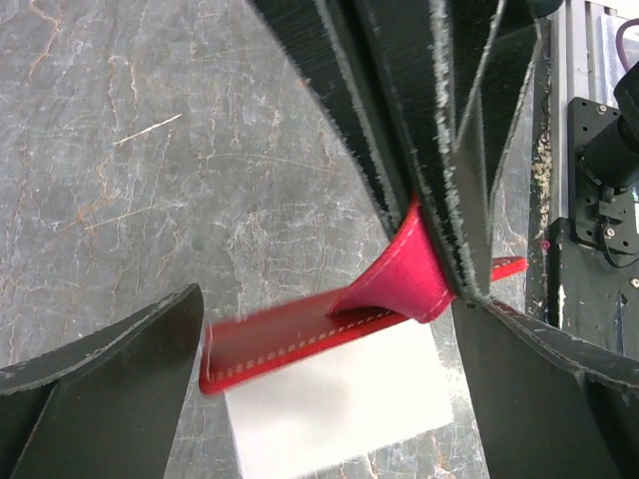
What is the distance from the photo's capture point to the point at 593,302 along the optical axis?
402mm

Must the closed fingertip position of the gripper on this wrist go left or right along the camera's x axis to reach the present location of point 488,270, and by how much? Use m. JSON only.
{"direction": "right", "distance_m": 0.038}

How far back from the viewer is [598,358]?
8.3cm

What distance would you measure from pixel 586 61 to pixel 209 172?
19.87 inches

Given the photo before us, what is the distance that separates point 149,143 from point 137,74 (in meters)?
0.088

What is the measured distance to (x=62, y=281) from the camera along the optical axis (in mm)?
350

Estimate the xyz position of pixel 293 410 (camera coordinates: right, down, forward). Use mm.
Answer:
(-10, 67, 169)

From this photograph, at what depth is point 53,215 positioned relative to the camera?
0.373m

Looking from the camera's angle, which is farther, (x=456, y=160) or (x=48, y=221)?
(x=48, y=221)

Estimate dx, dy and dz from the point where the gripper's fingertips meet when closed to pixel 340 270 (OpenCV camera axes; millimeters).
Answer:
(16, 9, 236)

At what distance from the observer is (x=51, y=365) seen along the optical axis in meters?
0.083

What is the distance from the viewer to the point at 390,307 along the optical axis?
10.6cm

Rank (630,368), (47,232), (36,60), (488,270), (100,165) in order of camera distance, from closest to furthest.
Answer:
(630,368)
(488,270)
(47,232)
(100,165)
(36,60)

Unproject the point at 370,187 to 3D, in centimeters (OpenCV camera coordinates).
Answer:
(1.2, -1.2, 9.9)

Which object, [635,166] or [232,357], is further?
[635,166]

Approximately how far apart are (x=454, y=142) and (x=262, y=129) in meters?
0.369

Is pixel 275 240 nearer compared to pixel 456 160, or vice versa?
pixel 456 160

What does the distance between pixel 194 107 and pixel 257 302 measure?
214mm

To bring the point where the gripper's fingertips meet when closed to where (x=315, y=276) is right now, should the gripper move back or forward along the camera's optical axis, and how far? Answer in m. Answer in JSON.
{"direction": "forward", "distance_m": 0.231}

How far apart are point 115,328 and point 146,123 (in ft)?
1.198

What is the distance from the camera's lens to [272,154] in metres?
0.428

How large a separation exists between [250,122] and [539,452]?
406 millimetres

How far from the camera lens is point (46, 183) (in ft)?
1.261

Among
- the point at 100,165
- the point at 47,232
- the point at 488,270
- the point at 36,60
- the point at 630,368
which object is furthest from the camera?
the point at 36,60

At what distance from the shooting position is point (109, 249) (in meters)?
0.366

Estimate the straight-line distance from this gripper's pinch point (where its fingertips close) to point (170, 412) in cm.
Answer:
6.0

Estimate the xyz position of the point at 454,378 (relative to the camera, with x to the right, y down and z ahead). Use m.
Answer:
(0.113, 0.117, 0.358)
